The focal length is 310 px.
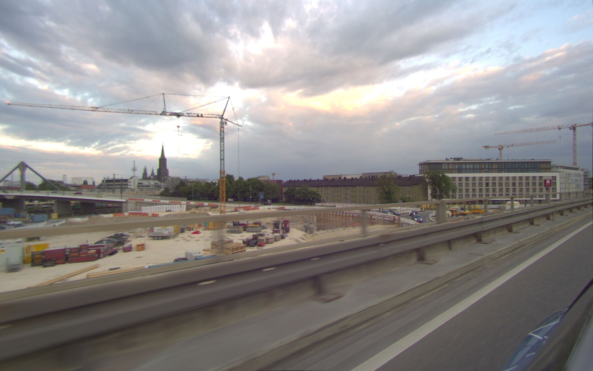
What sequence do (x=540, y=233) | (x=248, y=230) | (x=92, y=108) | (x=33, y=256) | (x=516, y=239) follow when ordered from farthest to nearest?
(x=92, y=108) > (x=248, y=230) > (x=33, y=256) > (x=540, y=233) > (x=516, y=239)

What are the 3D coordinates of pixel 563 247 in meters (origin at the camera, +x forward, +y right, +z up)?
(7.16, 6.32, -1.48)

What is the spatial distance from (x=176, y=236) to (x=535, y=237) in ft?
180

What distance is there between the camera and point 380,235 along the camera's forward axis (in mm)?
66577

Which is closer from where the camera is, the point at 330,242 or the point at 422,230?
the point at 330,242

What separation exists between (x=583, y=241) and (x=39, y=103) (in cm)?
10310

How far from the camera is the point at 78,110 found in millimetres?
79549

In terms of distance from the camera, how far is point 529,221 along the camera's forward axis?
9898mm

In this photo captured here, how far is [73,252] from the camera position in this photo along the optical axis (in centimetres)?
4300

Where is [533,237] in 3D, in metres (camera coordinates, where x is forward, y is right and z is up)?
(7.82, 6.14, -1.36)

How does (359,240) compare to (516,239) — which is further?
(359,240)

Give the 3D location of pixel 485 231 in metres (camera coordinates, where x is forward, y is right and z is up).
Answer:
(7.40, 4.65, -1.14)

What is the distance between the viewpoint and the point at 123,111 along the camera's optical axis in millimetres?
79802

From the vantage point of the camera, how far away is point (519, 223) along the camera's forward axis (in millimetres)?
9210

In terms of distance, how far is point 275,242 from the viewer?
50487mm

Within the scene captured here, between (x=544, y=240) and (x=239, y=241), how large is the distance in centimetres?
4710

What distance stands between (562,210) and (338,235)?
53.6m

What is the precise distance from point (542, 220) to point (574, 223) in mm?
1855

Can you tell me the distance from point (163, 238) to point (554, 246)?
56697 mm

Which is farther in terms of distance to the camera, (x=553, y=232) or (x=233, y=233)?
(x=233, y=233)

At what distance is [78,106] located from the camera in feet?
260

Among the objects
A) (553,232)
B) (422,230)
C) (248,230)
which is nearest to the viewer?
(553,232)

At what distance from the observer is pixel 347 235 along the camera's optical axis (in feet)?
219
